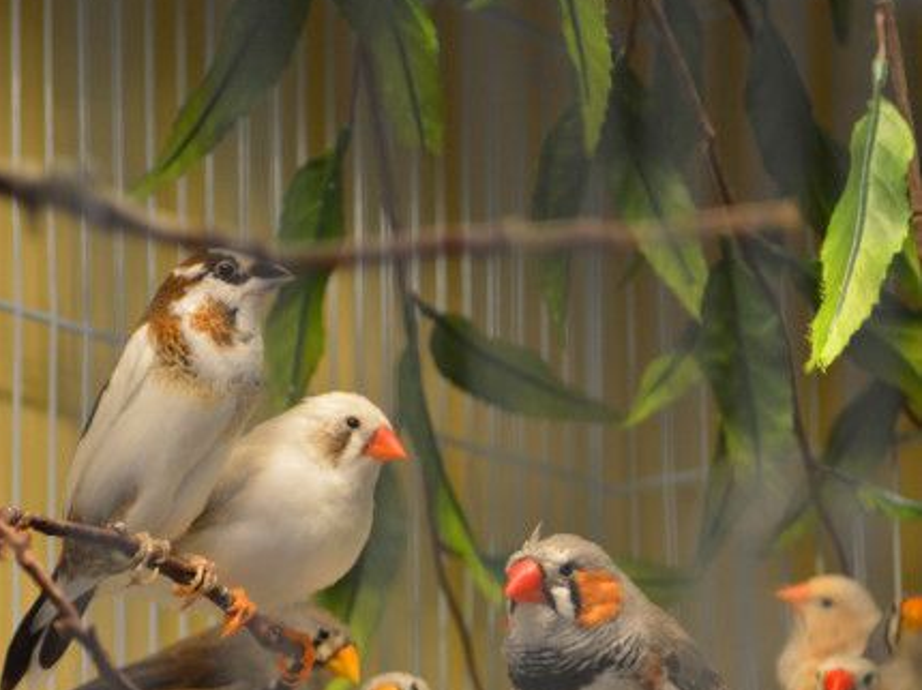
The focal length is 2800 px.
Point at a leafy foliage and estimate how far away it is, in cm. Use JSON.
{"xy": [863, 226], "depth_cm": 64.7}
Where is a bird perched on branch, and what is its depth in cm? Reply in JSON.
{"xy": [157, 429], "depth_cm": 58.8}
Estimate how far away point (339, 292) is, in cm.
63.8
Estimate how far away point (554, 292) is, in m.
0.649
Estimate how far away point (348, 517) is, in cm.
61.3
